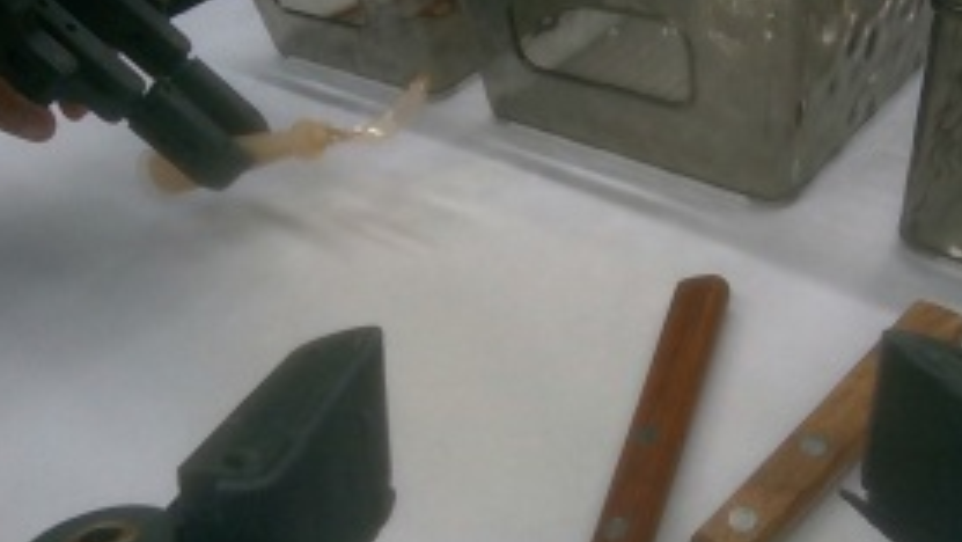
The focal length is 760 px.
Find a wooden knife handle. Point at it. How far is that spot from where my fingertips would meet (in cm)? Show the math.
Where the fingertips would meet: pixel (617, 367), depth ≈ 11.2 cm
Wooden knife handle: pixel (644, 474), depth ≈ 18.2 cm
Ahead = object depth − fingertip depth = 18.2 − 11.2 = 7.0 cm
Right of the fingertips ≈ 1.2 cm
Down from the fingertips ≈ 3.0 cm
Straight-line distance = √(ahead² + right² + down²) = √(7.0² + 1.2² + 3.0²) = 7.7 cm
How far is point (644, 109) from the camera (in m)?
0.272
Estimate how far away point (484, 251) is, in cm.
27.4
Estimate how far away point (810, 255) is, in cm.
24.1
